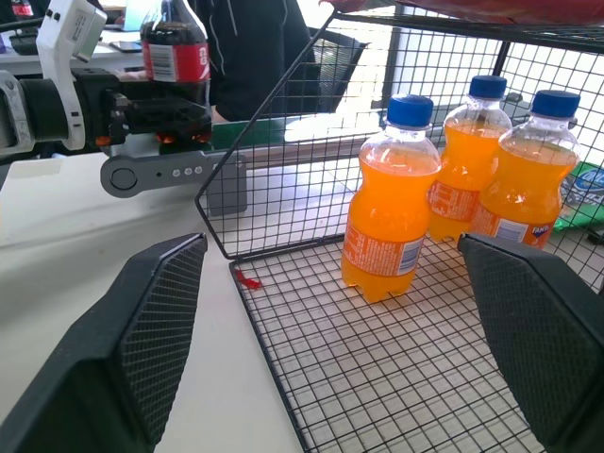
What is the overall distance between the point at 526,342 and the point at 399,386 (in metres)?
0.190

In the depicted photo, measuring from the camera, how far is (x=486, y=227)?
12.24 inches

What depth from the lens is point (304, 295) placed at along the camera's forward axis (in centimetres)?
31.0

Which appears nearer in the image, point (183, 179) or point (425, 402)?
point (425, 402)

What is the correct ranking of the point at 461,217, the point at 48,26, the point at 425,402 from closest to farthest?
the point at 425,402 → the point at 48,26 → the point at 461,217

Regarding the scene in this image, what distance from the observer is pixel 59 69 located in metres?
0.280

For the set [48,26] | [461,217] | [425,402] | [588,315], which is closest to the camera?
[588,315]

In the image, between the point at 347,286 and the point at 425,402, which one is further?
the point at 347,286

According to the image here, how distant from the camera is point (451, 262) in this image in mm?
355

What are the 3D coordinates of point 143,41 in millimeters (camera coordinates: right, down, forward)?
(-139, -166, 331)

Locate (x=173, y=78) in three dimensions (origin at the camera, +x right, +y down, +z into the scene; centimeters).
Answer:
(-11.7, -13.7, 34.5)

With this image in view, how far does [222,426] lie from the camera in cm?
21.4

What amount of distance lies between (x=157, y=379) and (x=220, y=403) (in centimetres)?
18.0

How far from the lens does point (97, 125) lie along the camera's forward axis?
31.4cm

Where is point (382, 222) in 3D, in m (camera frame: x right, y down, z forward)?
(0.060, -0.003, 0.266)

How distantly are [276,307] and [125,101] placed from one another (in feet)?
0.680

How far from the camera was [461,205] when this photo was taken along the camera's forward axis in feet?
1.129

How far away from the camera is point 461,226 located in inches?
13.94

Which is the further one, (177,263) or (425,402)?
(425,402)

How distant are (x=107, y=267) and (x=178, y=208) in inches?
4.47

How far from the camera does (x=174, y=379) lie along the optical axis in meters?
0.075

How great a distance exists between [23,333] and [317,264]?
23.5cm
